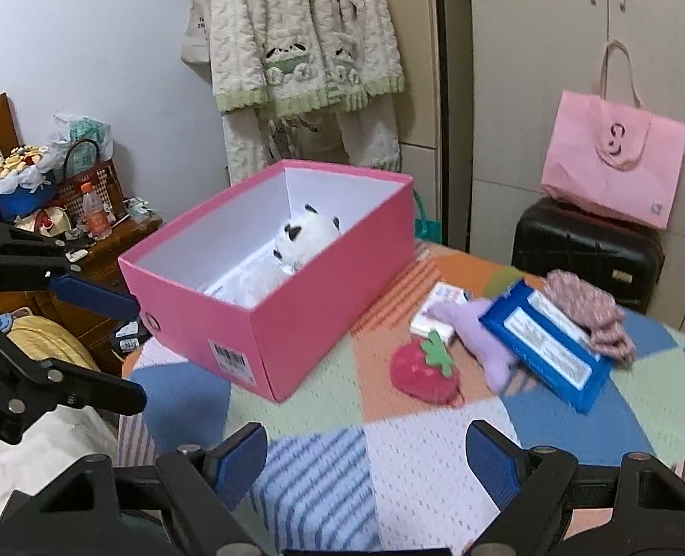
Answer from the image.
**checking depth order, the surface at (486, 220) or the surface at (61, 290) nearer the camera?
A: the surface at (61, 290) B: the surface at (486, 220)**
A

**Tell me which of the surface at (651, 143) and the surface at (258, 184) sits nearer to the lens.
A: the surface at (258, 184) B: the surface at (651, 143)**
A

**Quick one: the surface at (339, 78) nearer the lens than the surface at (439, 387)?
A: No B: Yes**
A

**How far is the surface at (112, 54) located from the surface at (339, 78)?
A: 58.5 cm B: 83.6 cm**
B

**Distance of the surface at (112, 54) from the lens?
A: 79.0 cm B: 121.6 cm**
B

